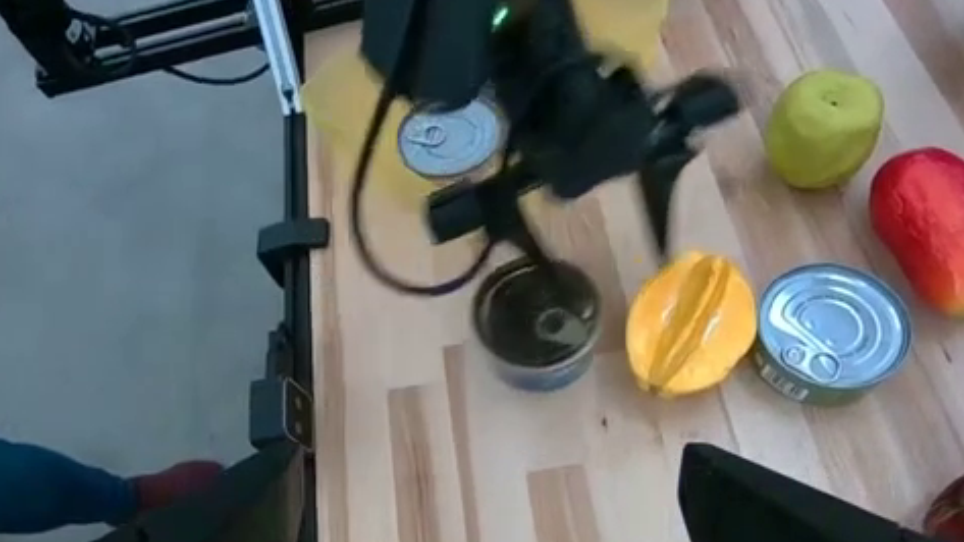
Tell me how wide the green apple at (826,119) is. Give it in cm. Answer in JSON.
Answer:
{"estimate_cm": 6.6}
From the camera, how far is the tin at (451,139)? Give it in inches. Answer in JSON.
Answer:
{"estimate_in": 20.5}
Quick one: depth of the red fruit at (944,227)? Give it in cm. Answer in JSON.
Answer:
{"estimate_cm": 39.6}
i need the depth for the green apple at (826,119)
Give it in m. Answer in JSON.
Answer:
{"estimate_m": 0.427}
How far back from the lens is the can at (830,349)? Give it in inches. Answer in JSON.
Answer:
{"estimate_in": 15.5}
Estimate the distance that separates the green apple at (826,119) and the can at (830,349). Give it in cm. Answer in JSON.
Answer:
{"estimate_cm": 15.5}
